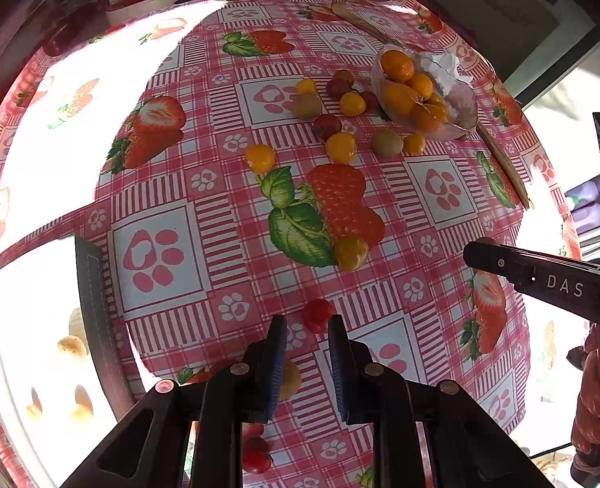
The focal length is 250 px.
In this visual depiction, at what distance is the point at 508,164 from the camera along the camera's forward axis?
0.23 meters

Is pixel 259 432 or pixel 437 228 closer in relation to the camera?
pixel 259 432

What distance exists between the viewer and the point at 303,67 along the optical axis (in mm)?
221

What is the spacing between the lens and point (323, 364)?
147mm

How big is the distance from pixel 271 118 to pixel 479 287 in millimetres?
241

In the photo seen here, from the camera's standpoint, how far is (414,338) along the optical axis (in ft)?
0.53

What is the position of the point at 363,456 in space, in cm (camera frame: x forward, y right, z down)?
(13.0, 4.7, 15.9)

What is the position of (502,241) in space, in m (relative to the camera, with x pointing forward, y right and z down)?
(0.204, 0.221, -0.006)

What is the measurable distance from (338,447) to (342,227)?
0.535ft

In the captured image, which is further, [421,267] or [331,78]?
[331,78]

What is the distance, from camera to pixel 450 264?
183 mm

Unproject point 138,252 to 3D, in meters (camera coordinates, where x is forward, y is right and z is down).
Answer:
(0.146, -0.113, 0.004)

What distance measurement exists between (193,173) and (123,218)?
6.5 centimetres

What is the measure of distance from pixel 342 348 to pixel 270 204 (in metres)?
0.11

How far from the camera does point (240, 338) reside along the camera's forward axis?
0.14 metres

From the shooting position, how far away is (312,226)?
0.562ft

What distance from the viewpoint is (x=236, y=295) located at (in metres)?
0.15

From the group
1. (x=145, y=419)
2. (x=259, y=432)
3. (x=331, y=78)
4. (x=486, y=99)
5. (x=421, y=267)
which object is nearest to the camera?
(x=145, y=419)

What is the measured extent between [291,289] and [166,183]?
0.398 ft

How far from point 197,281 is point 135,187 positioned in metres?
0.09

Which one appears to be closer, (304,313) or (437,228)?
(304,313)

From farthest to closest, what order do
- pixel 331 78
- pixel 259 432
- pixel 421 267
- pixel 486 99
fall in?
pixel 486 99 → pixel 331 78 → pixel 421 267 → pixel 259 432

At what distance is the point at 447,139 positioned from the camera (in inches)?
7.69
